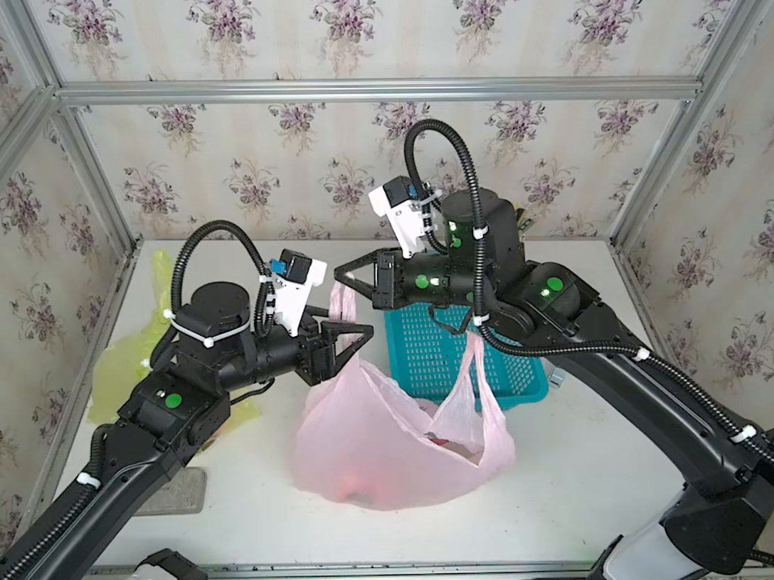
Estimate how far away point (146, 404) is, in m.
0.49
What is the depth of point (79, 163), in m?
1.04
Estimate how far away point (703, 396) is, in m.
0.45
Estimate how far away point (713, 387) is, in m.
0.99
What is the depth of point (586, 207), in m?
1.21
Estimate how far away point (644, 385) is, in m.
0.45
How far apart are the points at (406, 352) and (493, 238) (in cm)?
57.3
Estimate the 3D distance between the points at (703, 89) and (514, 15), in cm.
38.3
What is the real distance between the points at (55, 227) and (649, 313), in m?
1.24
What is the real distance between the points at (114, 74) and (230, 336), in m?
0.70
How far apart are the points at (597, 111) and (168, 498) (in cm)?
105.2
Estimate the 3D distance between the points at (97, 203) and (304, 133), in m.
0.47
